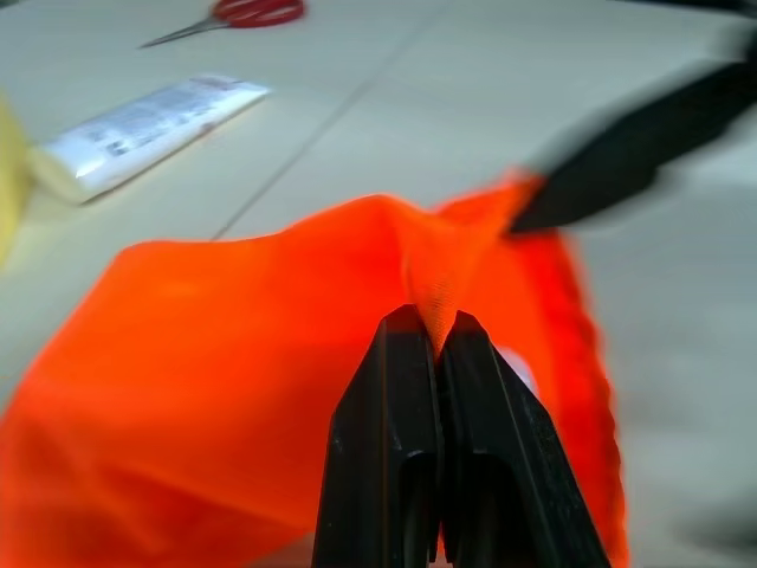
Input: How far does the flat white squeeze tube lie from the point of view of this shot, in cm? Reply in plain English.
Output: Depth: 28.1cm.
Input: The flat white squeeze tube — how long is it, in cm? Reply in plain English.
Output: Roughly 15.8cm.
